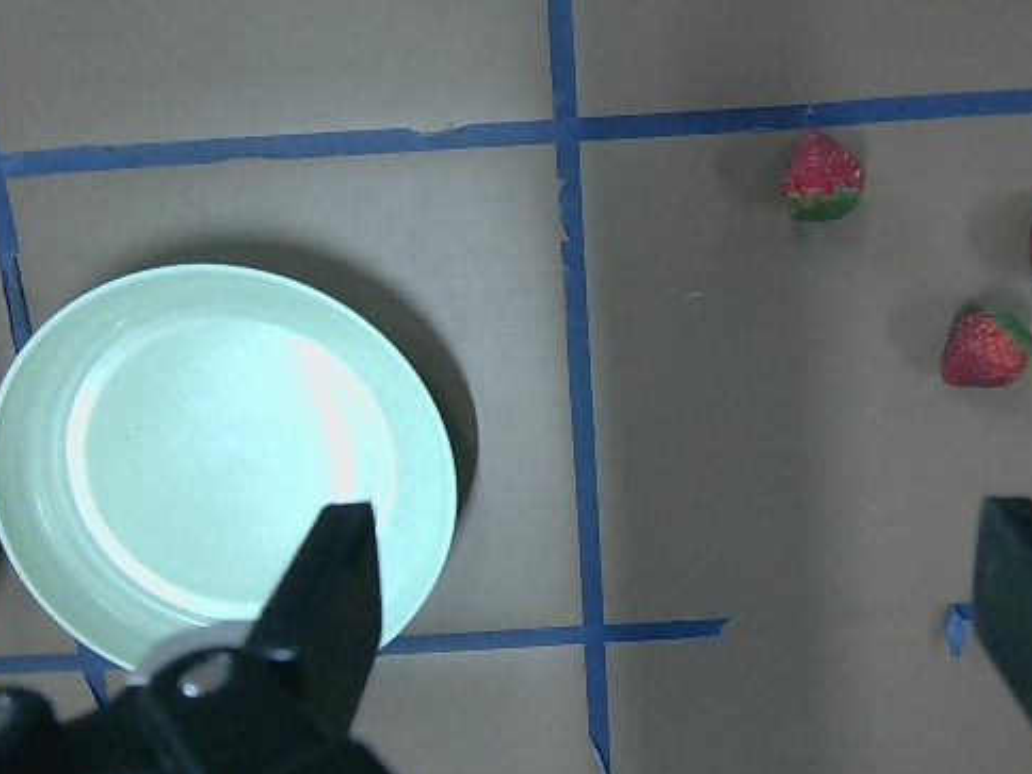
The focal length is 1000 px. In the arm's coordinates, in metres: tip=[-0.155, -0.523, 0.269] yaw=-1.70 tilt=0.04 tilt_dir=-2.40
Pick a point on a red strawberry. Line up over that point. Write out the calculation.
Red strawberry: pixel (826, 180)
Going straight down, the gripper lands at: (625, 231)
Error right in the picture ≈ 0.077 m
Error up in the picture ≈ 0.024 m
Picture right, in the arm's axes = (cos(yaw), sin(yaw)) = (cos(-1.70), sin(-1.70)) = (-0.129, -0.992)
Picture up, in the arm's axes = (-sin(yaw), cos(yaw)) = (0.992, -0.129)
Move = error right * picture right + error up * picture up = 0.077 * (-0.129, -0.992) + 0.024 * (0.992, -0.129) = (0.014, -0.079) m
Target = tip + move = (-0.155, -0.523) + (0.014, -0.079) = (-0.141, -0.602) m
Distance to move = sqrt(0.014^2 + (-0.079)^2) = 0.080 m
Lined up before the move (within 0.02 m)? 0.080 >= 0.02, so no
